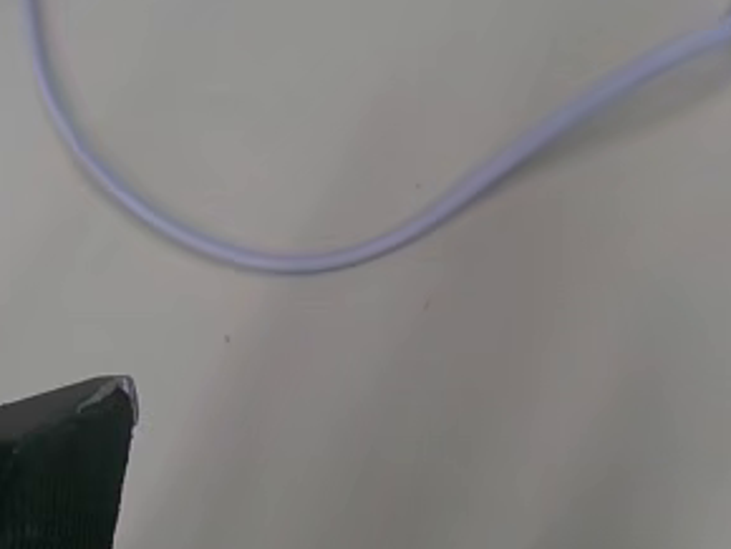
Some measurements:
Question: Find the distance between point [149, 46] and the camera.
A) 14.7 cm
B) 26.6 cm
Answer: B

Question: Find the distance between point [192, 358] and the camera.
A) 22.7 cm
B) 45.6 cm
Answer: A

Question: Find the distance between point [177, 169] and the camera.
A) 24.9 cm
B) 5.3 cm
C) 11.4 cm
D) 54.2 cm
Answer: A

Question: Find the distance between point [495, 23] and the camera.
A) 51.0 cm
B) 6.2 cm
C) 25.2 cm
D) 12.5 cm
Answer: C

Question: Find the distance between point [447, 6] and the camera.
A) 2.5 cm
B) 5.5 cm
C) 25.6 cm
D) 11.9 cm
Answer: C

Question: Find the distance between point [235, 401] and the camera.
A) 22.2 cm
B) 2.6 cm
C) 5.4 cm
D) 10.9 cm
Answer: A

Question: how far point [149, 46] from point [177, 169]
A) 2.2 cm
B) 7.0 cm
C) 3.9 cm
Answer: C

